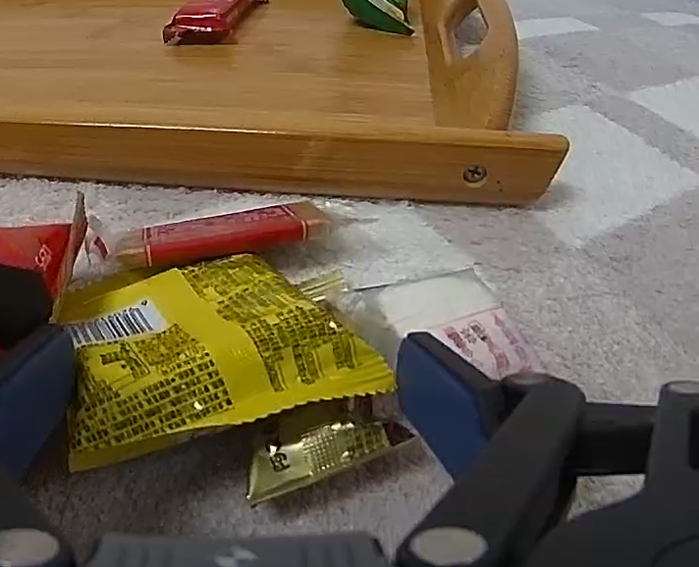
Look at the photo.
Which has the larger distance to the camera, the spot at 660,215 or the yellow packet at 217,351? The spot at 660,215 is farther.
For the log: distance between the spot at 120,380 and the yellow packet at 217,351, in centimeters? It's about 2.2 cm.
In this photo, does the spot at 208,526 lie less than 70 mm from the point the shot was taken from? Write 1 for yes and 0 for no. 0
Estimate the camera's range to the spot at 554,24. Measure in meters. Maybe 0.449 m.
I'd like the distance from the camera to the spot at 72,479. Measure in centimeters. That's 15.9 cm.
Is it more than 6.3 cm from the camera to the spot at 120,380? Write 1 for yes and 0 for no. 1
